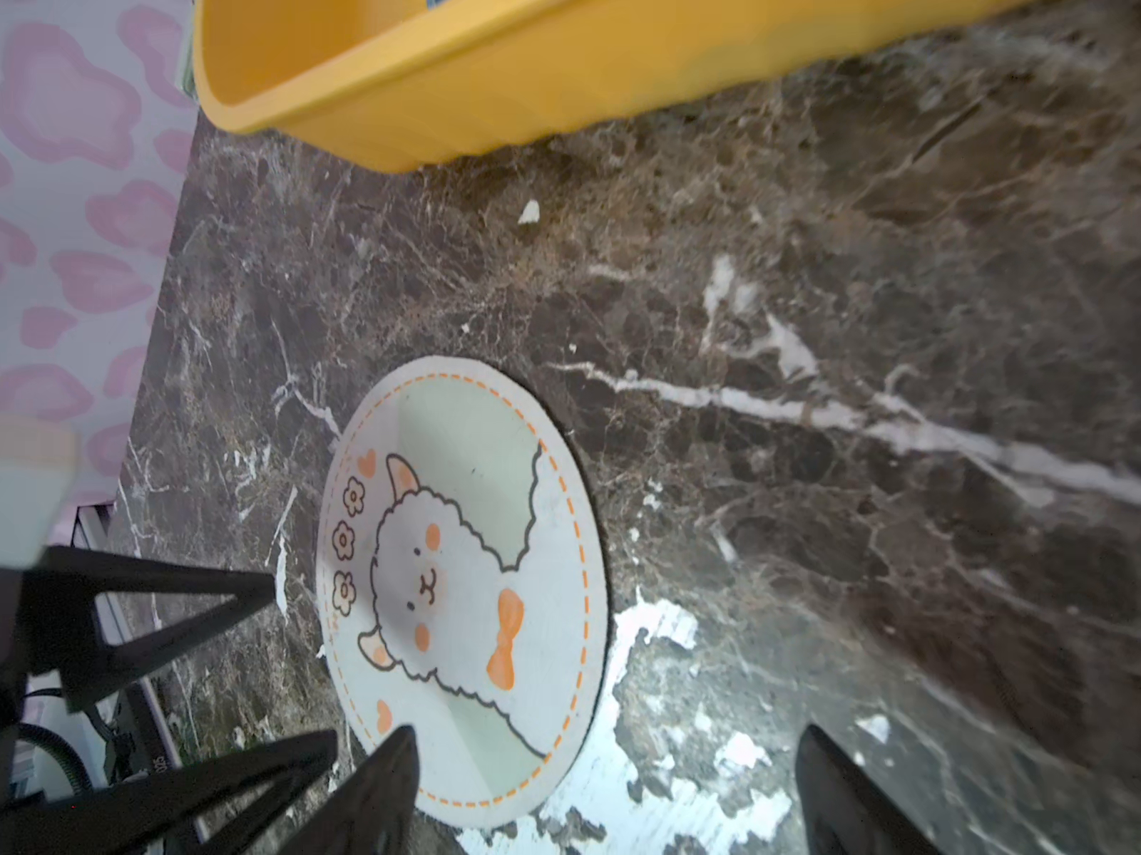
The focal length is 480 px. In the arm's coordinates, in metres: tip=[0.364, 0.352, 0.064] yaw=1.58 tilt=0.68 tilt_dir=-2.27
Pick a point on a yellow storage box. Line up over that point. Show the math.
Yellow storage box: pixel (515, 75)
Going straight down, the gripper lands at: (706, 601)
Error right in the picture: about -0.041 m
Error up in the picture: about 0.136 m
Picture right, in the arm's axes = (cos(yaw), sin(yaw)) = (cos(1.58), sin(1.58)) = (-0.009, 1.000)
Picture up, in the arm's axes = (-sin(yaw), cos(yaw)) = (-1.000, -0.009)
Move = error right * picture right + error up * picture up = -0.041 * (-0.009, 1.000) + 0.136 * (-1.000, -0.009) = (-0.136, -0.042) m
Target = tip + move = (0.364, 0.352) + (-0.136, -0.042) = (0.228, 0.310) m
Distance to move = sqrt((-0.136)^2 + (-0.042)^2) = 0.142 m
Already lined up (within 0.02 m)? 0.142 >= 0.02, so no
